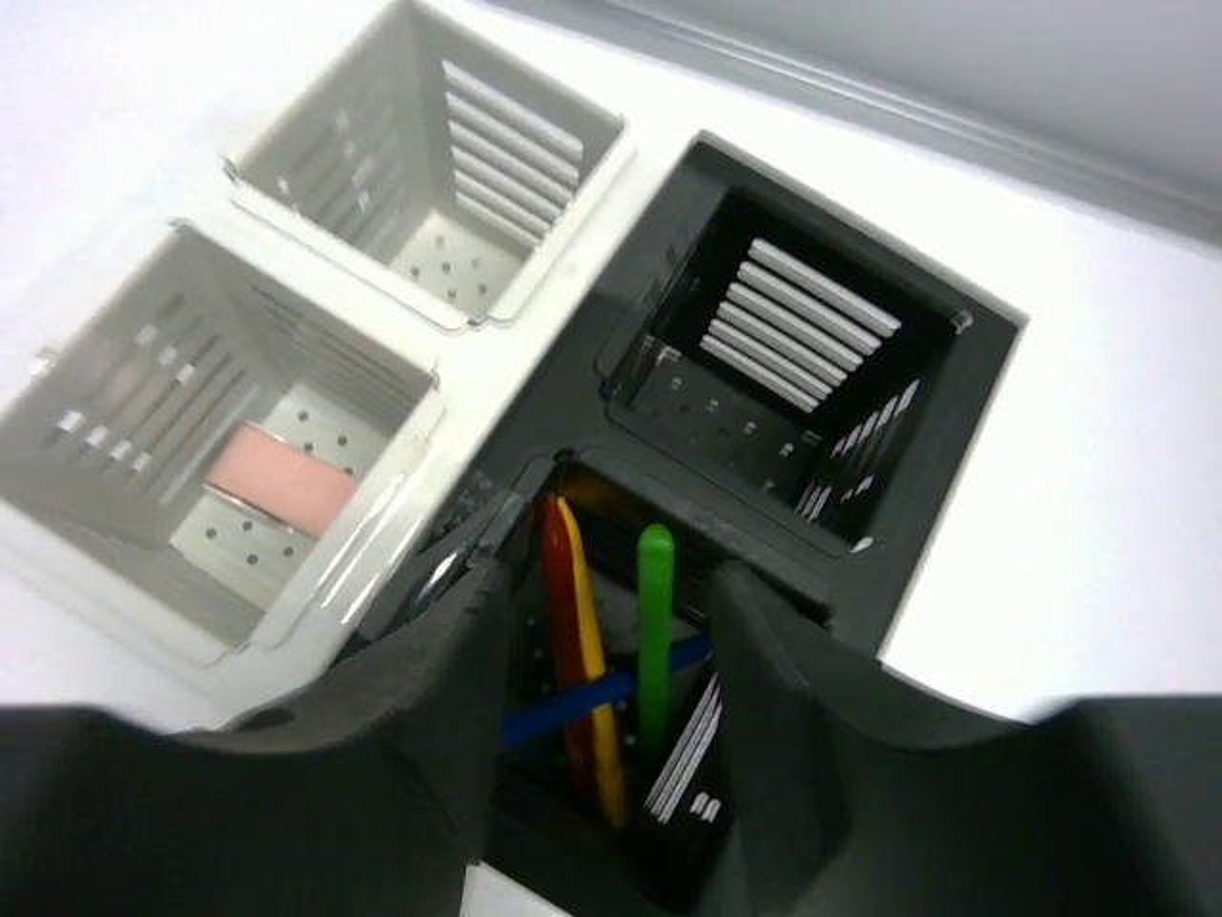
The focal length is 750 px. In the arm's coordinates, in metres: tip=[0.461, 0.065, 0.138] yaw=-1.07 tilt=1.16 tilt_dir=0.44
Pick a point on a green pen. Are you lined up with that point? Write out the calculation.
Green pen: at (655, 549)
Where the gripper would land, going straight down: (583, 617)
Offset right in the image ≈ 0.013 m
Offset up in the image ≈ 0.011 m
Image right, in the arm's axes = (cos(yaw), sin(yaw)) = (cos(-1.07), sin(-1.07)) = (0.480, -0.877)
Image up, in the arm's axes = (-sin(yaw), cos(yaw)) = (0.877, 0.480)
Move = offset right × image right + offset up × image up = 0.013 × (0.480, -0.877) + 0.011 × (0.877, 0.480) = (0.016, -0.006) m
Goal = tip + move = (0.461, 0.065) + (0.016, -0.006) = (0.477, 0.059) m
Length of the move = √(0.016² + (-0.006)²) = 0.017 m
Lined up (within 0.02 m)? 0.017 < 0.02, so yes
